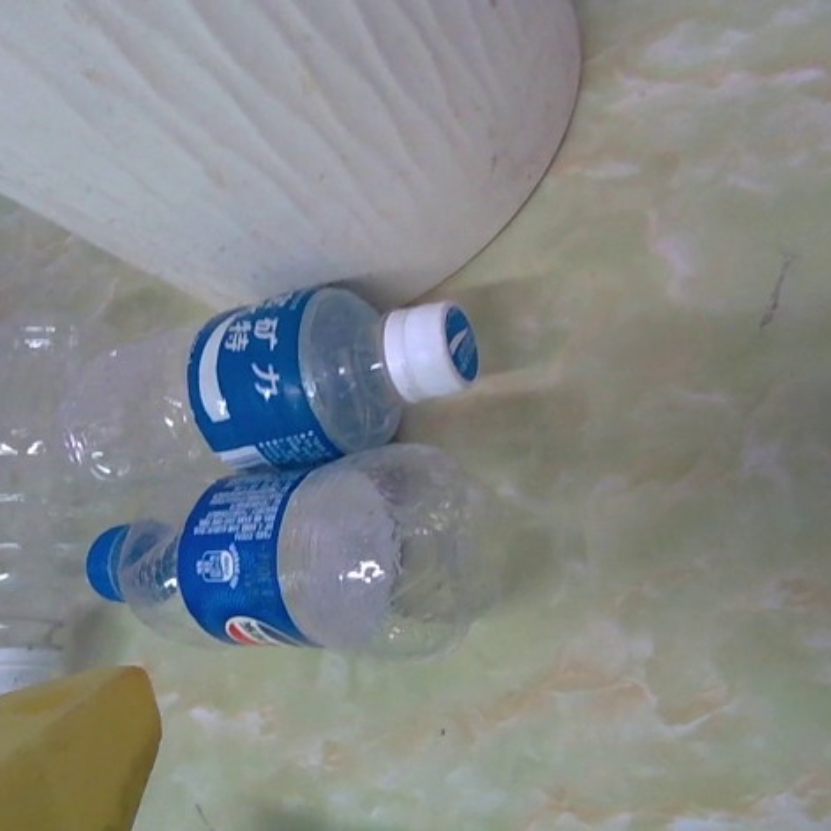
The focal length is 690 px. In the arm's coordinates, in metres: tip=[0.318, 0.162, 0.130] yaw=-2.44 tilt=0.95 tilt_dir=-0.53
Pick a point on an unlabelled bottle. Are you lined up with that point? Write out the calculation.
Unlabelled bottle: pixel (4, 459)
Where the gripper would land if it went straight down: (678, 718)
Error right in the image ≈ -0.244 m
Error up in the image ≈ 0.102 m
Image right, in the arm's axes = (cos(yaw), sin(yaw)) = (cos(-2.44), sin(-2.44)) = (-0.764, -0.645)
Image up, in the arm's axes = (-sin(yaw), cos(yaw)) = (0.645, -0.764)
Move = error right × image right + error up × image up = -0.244 × (-0.764, -0.645) + 0.102 × (0.645, -0.764) = (0.252, 0.079) m
Target = tip + move = (0.318, 0.162) + (0.252, 0.079) = (0.570, 0.241) m
Length of the move = √(0.252² + 0.079²) = 0.264 m
Lined up (within 0.02 m)? 0.264 ≥ 0.02, so no
